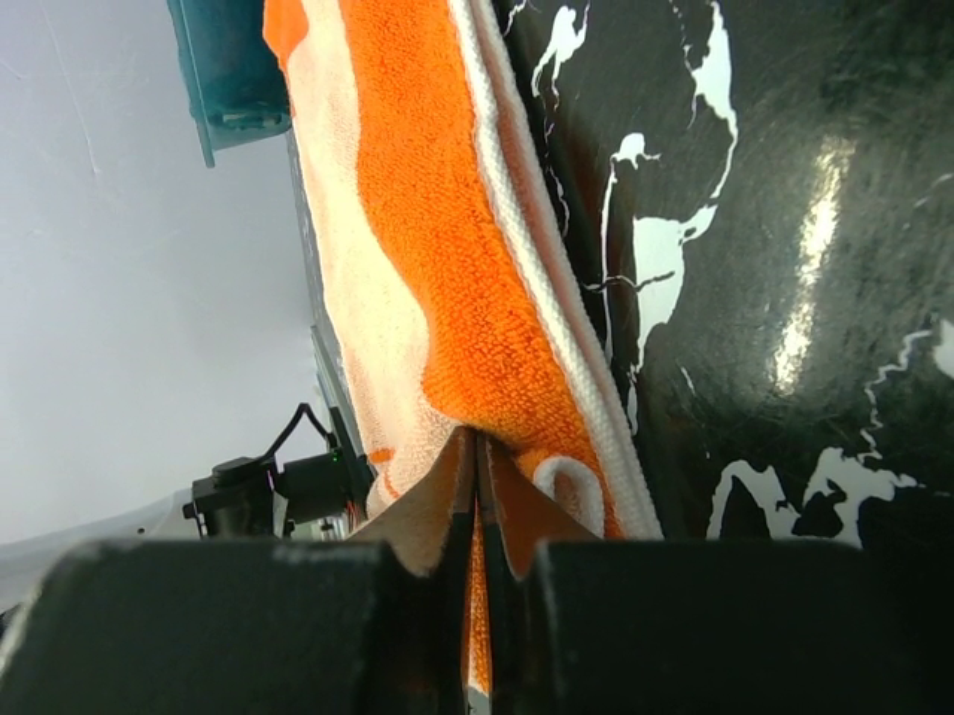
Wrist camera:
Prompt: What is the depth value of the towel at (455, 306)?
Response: Roughly 13.0 centimeters

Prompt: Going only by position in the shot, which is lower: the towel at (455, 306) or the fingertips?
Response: The fingertips

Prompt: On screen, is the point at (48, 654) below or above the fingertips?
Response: Below

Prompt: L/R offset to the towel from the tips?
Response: Left by 0.4 centimeters

